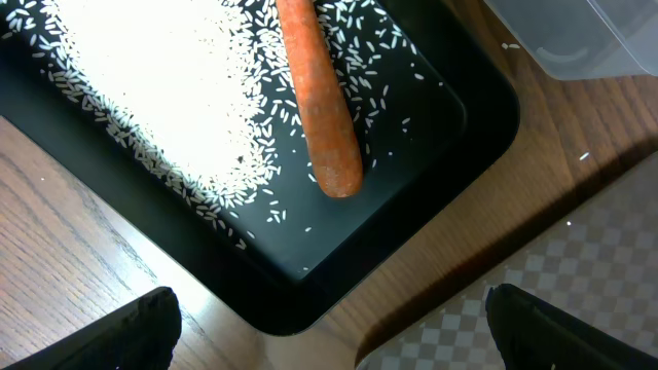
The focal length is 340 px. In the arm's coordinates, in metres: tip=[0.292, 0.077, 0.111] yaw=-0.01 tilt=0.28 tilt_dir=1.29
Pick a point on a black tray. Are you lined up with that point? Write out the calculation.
Black tray: pixel (280, 299)
Going straight down, the gripper lands at: (315, 203)
Error right in the picture ≈ -0.023 m
Error up in the picture ≈ -0.063 m
Picture right, in the arm's axes = (cos(yaw), sin(yaw)) = (cos(-0.01), sin(-0.01)) = (1.000, -0.010)
Picture up, in the arm's axes = (-sin(yaw), cos(yaw)) = (0.010, 1.000)
Move = error right × picture right + error up × picture up = -0.023 × (1.000, -0.010) + (-0.063) × (0.010, 1.000) = (-0.024, -0.063) m
New position = tip + move = (0.292, 0.077) + (-0.024, -0.063) = (0.268, 0.014) m
Distance to move = √((-0.024)² + (-0.063)²) = 0.067 m
Lined up (within 0.02 m)? 0.067 ≥ 0.02, so no
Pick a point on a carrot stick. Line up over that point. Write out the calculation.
Carrot stick: pixel (327, 126)
Going straight down, the gripper lands at: (315, 203)
Error right in the picture ≈ 0.006 m
Error up in the picture ≈ 0.048 m
Picture right, in the arm's axes = (cos(yaw), sin(yaw)) = (cos(-0.01), sin(-0.01)) = (1.000, -0.010)
Picture up, in the arm's axes = (-sin(yaw), cos(yaw)) = (0.010, 1.000)
Move = error right × picture right + error up × picture up = 0.006 × (1.000, -0.010) + 0.048 × (0.010, 1.000) = (0.006, 0.048) m
New position = tip + move = (0.292, 0.077) + (0.006, 0.048) = (0.298, 0.125) m
Distance to move = √(0.006² + 0.048²) = 0.048 m
Already lined up (within 0.02 m)? 0.048 ≥ 0.02, so no
